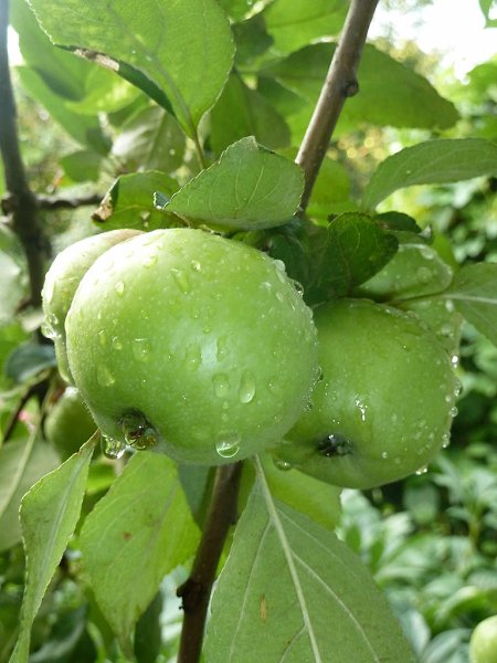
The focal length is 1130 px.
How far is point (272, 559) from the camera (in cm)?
34.8
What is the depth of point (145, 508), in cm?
38.8
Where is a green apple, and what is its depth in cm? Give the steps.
Pixel: (192, 346)
Edge pixels: (75, 297), (307, 395)
Apparent size = sqrt((307 - 75)^2 + (395 - 297)^2) = 252 px
Real size: about 6.3 cm
Depth = focal length * real size / apparent size = 1130 * 6.3 / 252 = 28.2 cm
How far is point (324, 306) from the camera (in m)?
0.348
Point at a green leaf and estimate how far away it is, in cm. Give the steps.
Pixel: (50, 533)
Edge pixels: (12, 661), (92, 438)
Apparent size = sqrt((92 - 12)^2 + (661 - 438)^2) = 237 px
Real size: about 6.9 cm
Depth = focal length * real size / apparent size = 1130 * 6.9 / 237 = 32.9 cm
